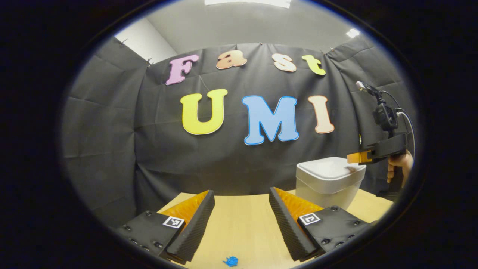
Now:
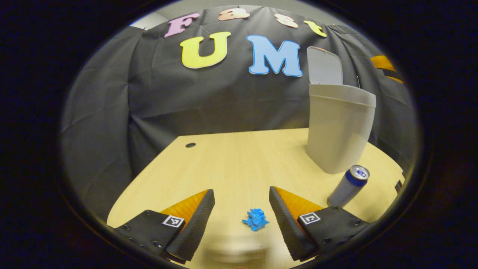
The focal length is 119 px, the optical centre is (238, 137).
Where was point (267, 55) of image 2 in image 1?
[262, 121]
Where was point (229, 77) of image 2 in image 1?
[226, 147]
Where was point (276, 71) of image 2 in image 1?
[271, 138]
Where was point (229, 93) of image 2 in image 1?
[226, 163]
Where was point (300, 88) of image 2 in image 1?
[297, 151]
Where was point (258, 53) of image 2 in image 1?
[253, 120]
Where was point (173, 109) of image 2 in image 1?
[176, 171]
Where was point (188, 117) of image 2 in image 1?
[190, 180]
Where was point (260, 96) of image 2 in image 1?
[255, 166]
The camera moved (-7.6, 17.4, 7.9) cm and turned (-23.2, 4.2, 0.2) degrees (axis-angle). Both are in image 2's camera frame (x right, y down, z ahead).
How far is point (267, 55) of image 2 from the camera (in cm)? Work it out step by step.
In image 1: (262, 121)
Lens distortion: too large to triangulate
Estimated depth ~ 54.6 cm
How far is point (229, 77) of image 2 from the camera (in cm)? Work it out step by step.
In image 1: (226, 147)
Lens distortion: too large to triangulate
Estimated depth ~ 61.4 cm
